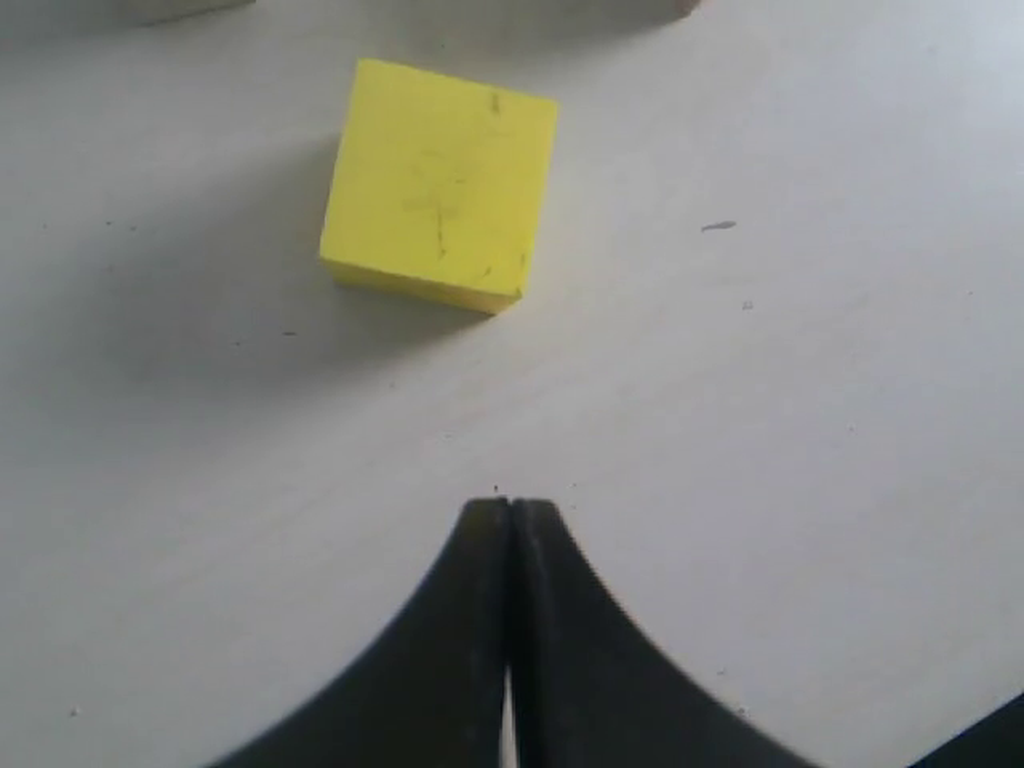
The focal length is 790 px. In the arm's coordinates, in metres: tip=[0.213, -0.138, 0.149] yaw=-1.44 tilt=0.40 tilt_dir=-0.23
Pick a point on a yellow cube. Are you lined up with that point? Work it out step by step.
Yellow cube: at (445, 156)
Where the gripper would land: (445, 442)
Error right in the image ≈ -0.004 m
Error up in the image ≈ 0.089 m
Image right, in the arm's axes = (cos(yaw), sin(yaw)) = (cos(-1.44), sin(-1.44)) = (0.130, -0.991)
Image up, in the arm's axes = (-sin(yaw), cos(yaw)) = (0.991, 0.130)
Move = error right × image right + error up × image up = -0.004 × (0.130, -0.991) + 0.089 × (0.991, 0.130) = (0.088, 0.016) m
New position = tip + move = (0.213, -0.138) + (0.088, 0.016) = (0.301, -0.122) m
Distance to move = √(0.088² + 0.016²) = 0.089 m
Lined up (within 0.02 m)? 0.089 ≥ 0.02, so no
